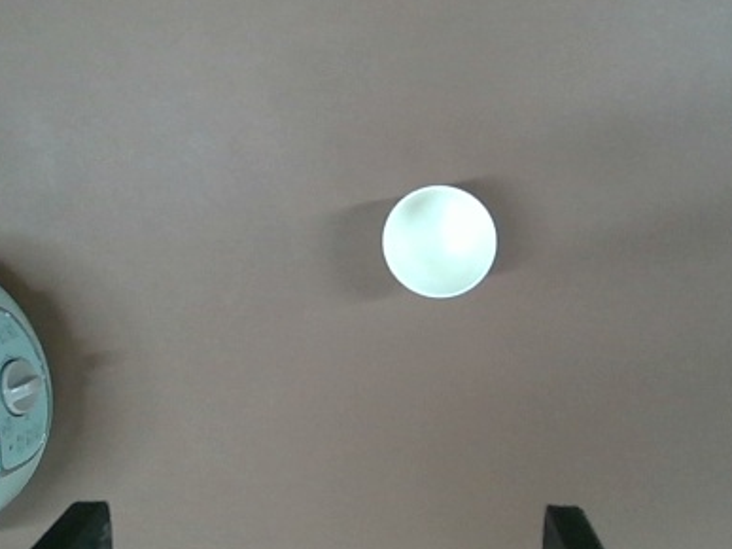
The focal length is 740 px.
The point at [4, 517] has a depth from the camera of 0.637 m.
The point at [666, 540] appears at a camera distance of 0.625 m.
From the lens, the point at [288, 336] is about 0.602 m away.
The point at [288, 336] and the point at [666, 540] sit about 0.368 m from each other.
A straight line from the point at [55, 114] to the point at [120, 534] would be 0.358 m long.
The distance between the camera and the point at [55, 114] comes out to 0.574 m.
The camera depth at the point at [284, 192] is 0.581 m.
